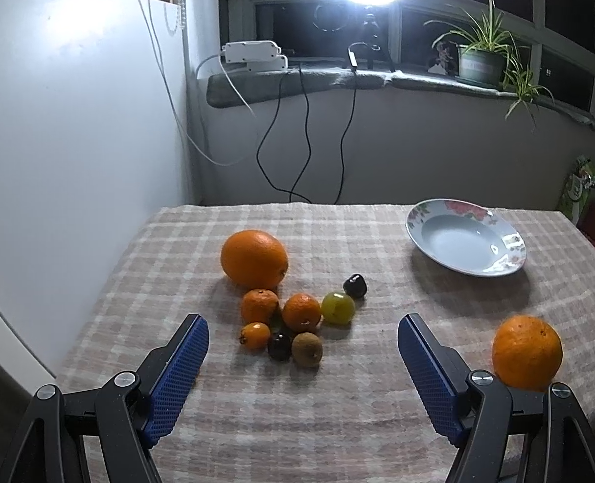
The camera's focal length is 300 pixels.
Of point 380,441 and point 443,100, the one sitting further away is point 443,100.
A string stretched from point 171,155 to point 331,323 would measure 49.7 centimeters.
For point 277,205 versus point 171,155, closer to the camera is point 277,205.
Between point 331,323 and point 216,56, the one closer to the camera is point 331,323.
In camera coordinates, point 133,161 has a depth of 43.3 centimeters.
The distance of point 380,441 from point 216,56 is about 77.8 centimeters.
